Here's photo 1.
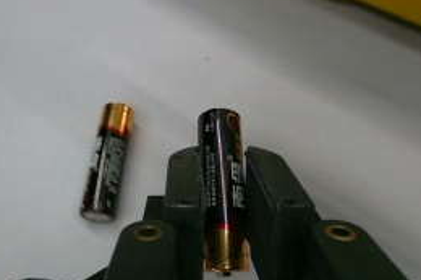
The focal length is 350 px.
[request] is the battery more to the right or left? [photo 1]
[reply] left
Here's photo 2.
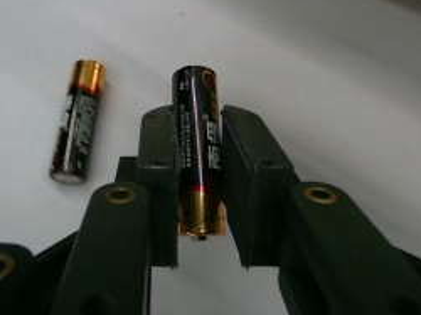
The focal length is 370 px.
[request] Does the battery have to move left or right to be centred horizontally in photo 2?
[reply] right
